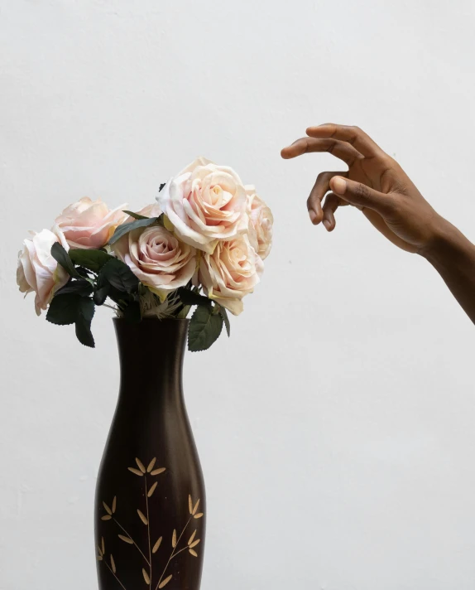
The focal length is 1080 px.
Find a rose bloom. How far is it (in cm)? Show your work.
Position in the image: (205, 204)
Opposite edges: (179, 174), (233, 237)
Size in pixels = √((233 − 179)² + (237 − 174)²) = 83 px
True size ≈ 8.4 cm
Distance = focal length × true size ÷ size in pixels = 1080 × 8.4 ÷ 83 = 109.3 cm
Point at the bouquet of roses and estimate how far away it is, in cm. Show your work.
Position in the image: (153, 257)
Opposite edges: (19, 284), (270, 232)
Size in pixels = √((270 − 19)² + (284 − 232)²) = 256 px
True size ≈ 26.3 cm
Distance = focal length × true size ÷ size in pixels = 1080 × 26.3 ÷ 256 = 111.0 cm
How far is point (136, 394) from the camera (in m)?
1.123
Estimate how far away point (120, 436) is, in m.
1.117
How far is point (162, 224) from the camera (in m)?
1.109
